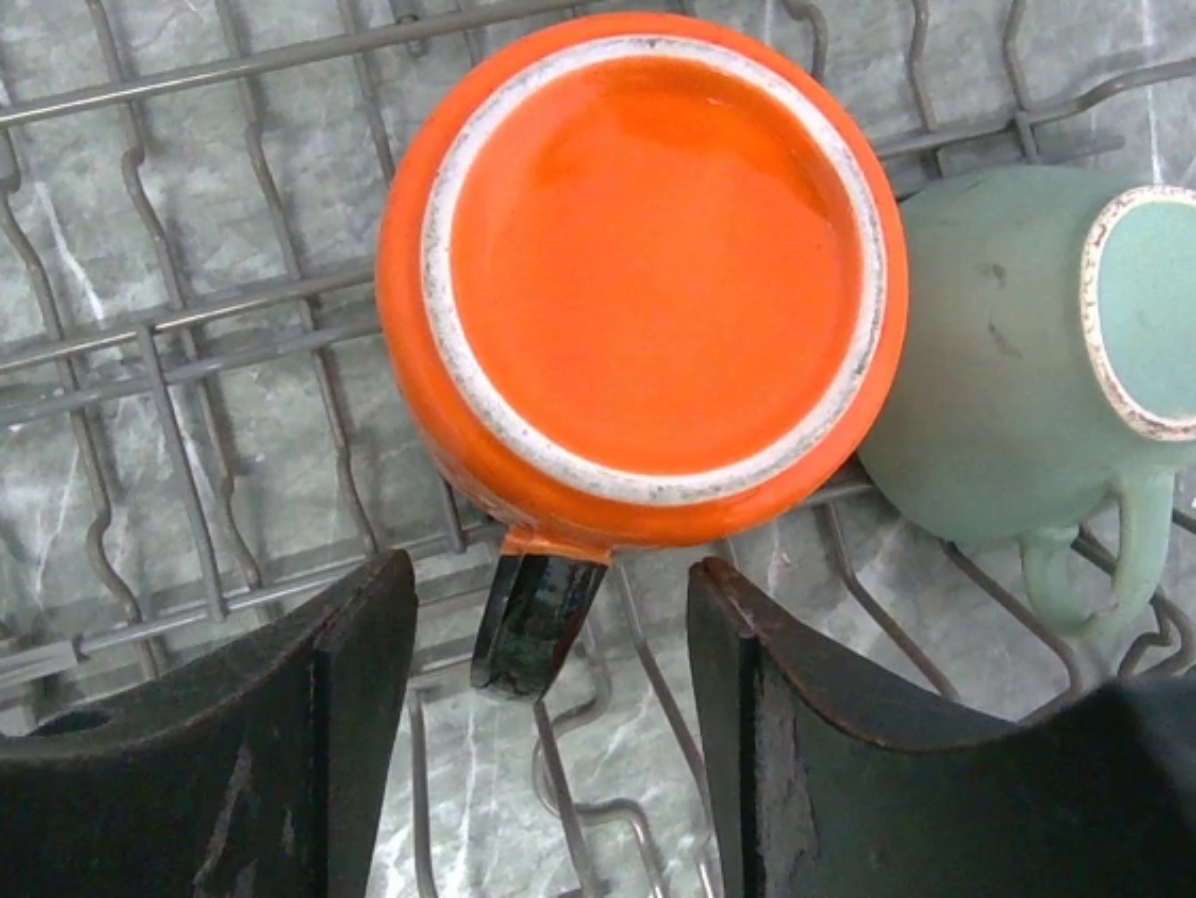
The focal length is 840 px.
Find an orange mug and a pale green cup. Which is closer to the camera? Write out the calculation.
Orange mug: pixel (643, 254), depth ≈ 12.5 cm
Pale green cup: pixel (1073, 356), depth ≈ 15.9 cm
Compare the depths: 12.5 < 15.9
Answer: orange mug
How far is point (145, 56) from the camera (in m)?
0.208
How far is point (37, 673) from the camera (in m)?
0.194
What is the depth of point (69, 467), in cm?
20.3
